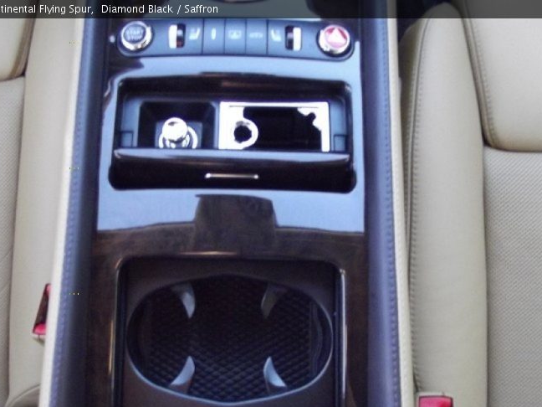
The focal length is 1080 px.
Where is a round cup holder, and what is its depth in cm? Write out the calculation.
Location: (229, 338)
Opposite edges: (127, 337), (331, 340)
Span in the image = √((331 - 127)² + (340 - 337)²) = 204 px
Physical span ≈ 17.1 cm
Depth = focal length · physical span / span in the image = 1080 · 17.1 / 204 = 90.5 cm
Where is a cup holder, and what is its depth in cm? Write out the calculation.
Location: (227, 348)
Opposite edges: (118, 350), (340, 347)
Span in the image = √((340 - 118)² + (350 - 347)²) = 222 px
Physical span ≈ 18.5 cm
Depth = focal length · physical span / span in the image = 1080 · 18.5 / 222 = 90.0 cm
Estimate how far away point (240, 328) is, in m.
0.91
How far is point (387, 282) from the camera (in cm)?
87.6
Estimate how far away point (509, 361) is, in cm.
101.3
